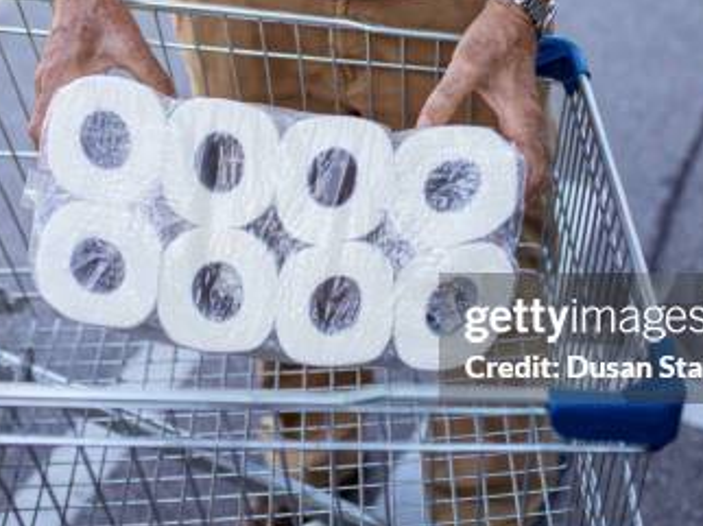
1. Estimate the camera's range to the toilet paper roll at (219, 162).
120.7 centimeters
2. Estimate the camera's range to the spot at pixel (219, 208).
119.0 centimeters
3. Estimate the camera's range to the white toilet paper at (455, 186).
119.3 centimeters
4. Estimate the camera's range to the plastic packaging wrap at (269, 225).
120.0 centimeters
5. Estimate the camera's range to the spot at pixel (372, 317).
116.6 centimeters
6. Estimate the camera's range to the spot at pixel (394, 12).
134.6 centimeters
